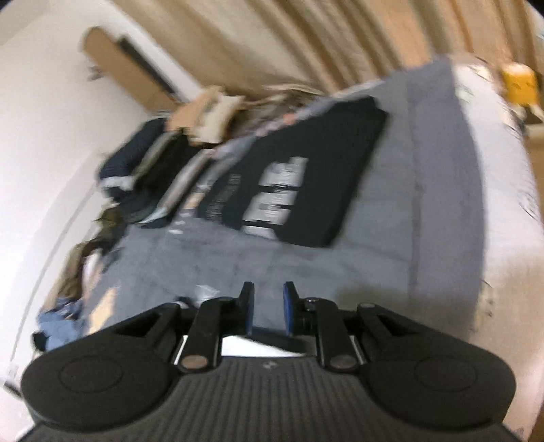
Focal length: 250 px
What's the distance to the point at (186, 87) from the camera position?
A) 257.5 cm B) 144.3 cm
B
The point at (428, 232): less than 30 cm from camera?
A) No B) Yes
B
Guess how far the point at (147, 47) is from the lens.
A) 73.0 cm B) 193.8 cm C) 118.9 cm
C
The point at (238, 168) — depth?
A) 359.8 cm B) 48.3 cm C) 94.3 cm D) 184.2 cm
B
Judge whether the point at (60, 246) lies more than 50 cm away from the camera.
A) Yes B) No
A
